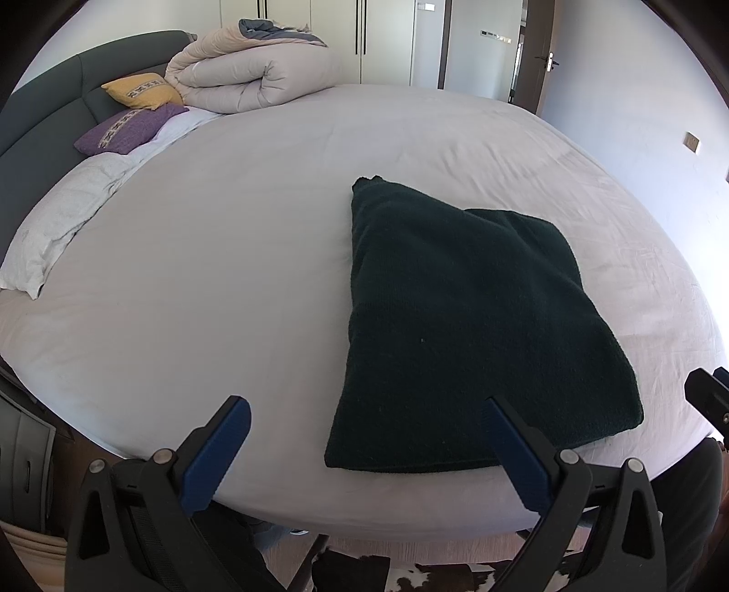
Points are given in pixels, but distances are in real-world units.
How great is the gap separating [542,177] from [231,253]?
1.803 feet

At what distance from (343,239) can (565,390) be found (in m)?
0.246

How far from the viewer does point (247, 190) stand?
356 millimetres

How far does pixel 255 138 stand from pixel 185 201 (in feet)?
0.915

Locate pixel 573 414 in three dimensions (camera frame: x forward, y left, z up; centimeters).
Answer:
(13.8, -14.2, -7.0)

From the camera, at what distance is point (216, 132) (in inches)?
24.04

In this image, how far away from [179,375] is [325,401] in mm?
123

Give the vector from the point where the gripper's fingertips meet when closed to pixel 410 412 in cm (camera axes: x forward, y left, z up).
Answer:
(2.4, -2.8, -2.6)

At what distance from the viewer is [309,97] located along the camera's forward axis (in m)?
0.857

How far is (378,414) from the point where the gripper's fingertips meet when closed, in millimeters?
37

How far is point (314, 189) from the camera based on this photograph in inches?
13.74

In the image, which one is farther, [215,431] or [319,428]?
[319,428]

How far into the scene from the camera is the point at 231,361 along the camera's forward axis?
197mm

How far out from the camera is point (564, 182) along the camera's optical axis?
0.413 m

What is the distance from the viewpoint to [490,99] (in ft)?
3.266

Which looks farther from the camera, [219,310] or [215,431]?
[219,310]

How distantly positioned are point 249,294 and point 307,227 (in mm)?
104

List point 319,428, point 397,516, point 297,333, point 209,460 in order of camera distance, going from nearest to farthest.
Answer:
point 209,460
point 397,516
point 319,428
point 297,333

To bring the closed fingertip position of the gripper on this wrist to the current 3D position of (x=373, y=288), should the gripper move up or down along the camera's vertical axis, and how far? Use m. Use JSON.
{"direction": "up", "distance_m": 0.050}

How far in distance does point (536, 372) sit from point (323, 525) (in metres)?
0.171

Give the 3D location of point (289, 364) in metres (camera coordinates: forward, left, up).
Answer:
(0.198, 0.055, -0.040)

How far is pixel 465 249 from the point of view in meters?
0.220

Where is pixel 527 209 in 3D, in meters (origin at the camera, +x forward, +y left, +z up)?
(0.331, -0.237, 0.145)

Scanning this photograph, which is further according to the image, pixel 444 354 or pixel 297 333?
pixel 297 333

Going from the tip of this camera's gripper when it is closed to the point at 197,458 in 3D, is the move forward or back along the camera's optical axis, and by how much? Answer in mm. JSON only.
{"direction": "back", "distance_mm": 66}

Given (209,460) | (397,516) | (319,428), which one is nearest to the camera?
(209,460)

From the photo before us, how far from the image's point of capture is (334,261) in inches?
10.35
